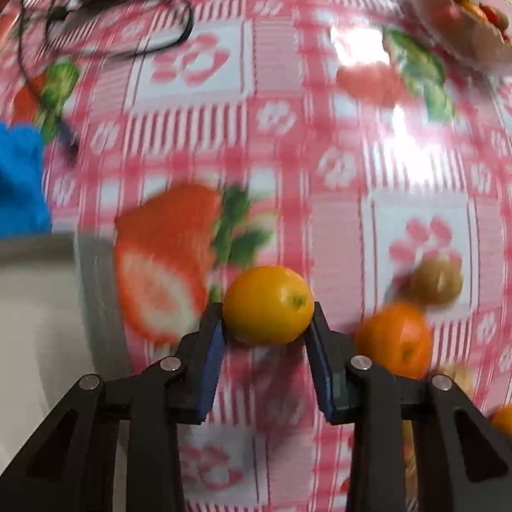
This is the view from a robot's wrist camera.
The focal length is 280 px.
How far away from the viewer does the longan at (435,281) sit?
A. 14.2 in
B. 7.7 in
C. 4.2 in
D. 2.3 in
C
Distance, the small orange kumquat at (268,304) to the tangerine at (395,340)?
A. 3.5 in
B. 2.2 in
B
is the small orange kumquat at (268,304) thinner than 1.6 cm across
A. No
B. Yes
A
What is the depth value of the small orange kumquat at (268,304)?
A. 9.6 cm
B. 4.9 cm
A
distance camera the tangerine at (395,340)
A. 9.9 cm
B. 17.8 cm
A
